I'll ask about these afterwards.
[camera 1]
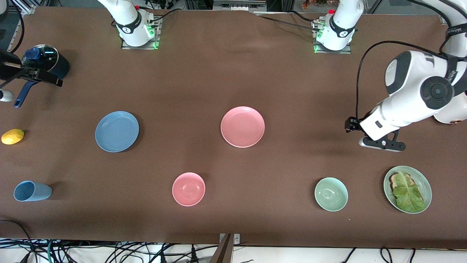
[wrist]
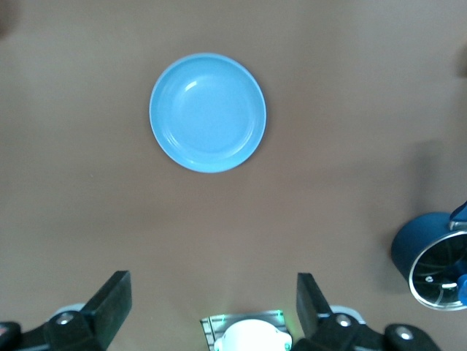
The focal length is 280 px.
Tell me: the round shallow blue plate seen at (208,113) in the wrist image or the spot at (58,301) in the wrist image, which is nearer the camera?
the round shallow blue plate seen at (208,113) in the wrist image
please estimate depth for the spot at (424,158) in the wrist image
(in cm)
roughly 51.7 cm
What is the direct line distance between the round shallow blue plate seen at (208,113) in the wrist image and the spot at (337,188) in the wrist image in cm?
roughly 28.2 cm
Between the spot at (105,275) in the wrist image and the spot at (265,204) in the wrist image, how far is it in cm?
roughly 40.0 cm
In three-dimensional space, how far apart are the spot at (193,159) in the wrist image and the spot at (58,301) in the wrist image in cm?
roughly 50.1 cm
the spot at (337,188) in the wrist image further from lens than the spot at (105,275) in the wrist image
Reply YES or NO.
NO
